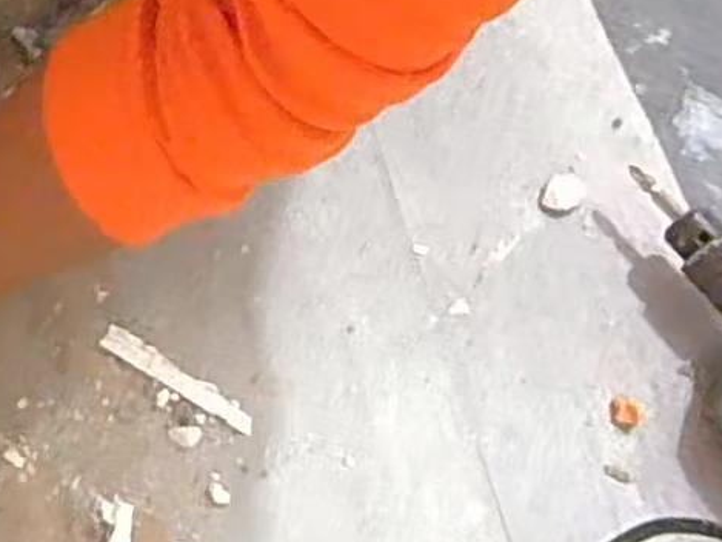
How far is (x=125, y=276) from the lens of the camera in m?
0.48

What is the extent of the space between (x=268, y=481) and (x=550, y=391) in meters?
0.14

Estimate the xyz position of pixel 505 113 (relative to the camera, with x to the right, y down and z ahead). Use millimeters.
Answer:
(76, -88, 558)

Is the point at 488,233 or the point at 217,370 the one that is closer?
the point at 217,370

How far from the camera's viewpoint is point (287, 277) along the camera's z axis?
507 millimetres

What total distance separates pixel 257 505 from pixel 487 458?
112 mm

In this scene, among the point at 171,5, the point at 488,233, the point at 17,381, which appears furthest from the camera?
the point at 488,233

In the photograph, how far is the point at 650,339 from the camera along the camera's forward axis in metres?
0.53

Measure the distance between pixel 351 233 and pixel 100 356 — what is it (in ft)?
0.48

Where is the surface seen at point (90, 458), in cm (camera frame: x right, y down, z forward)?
(-12.6, 8.7, 44.4)

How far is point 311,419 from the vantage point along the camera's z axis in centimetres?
47.8

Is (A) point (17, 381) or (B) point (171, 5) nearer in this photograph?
(B) point (171, 5)

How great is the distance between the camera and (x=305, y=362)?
490 mm

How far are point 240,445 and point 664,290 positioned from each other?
23.2 cm

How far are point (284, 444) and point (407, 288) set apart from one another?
0.10 meters

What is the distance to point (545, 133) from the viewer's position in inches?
22.11

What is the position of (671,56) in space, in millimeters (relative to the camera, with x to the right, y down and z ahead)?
(174, -125, 603)

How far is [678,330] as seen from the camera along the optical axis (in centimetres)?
53.2

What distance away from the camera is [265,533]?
45.3 cm

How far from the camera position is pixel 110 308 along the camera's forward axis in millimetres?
475

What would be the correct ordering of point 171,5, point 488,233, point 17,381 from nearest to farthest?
1. point 171,5
2. point 17,381
3. point 488,233

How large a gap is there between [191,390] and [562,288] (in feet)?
0.65
